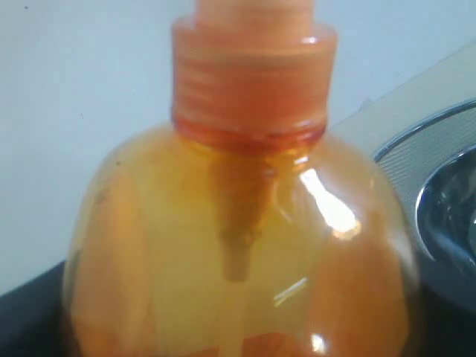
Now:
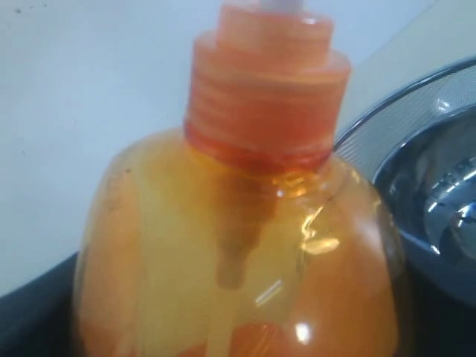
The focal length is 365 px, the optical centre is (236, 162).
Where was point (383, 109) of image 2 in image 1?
[434, 124]
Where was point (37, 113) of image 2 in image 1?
[97, 85]
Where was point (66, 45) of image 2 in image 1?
[133, 25]
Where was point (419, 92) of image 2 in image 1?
[473, 112]
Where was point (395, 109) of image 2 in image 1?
[446, 125]
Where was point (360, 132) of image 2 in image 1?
[408, 143]
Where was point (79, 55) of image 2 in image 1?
[144, 36]
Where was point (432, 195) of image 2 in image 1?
[474, 211]
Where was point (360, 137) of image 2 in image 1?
[407, 147]
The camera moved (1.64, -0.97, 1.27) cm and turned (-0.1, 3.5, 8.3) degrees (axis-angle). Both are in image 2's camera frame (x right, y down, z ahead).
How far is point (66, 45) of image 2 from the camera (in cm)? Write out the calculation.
Match in image 1: (133, 25)
Lens distortion: small
Without the rotation = (133, 25) rotated by (0.1, -3.5, -8.3) degrees = (89, 40)
Shift in x = 89 - 66 = 23 px
Pixels from centre = 89 - 236 = -147 px
Depth = (focal length · move right - pixels from centre · move ahead) / shift = (365 · 1.64 - (-147) · 1.27) / 23 = (598.6 - (-186.69)) / 23 = 785.29 / 23 = 34.1 cm
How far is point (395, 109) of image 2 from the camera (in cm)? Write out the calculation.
Match in image 1: (446, 125)
Lens distortion: small
Without the rotation = (446, 125) rotated by (0.1, -3.5, -8.3) degrees = (410, 98)
Shift in x = 410 - 395 = 15 px
Pixels from centre = 410 - 236 = 174 px
Depth = (focal length · move right - pixels from centre · move ahead) / shift = (365 · 1.64 - 174 · 1.27) / 15 = (598.6 - 220.98) / 15 = 377.62 / 15 = 25.2 cm
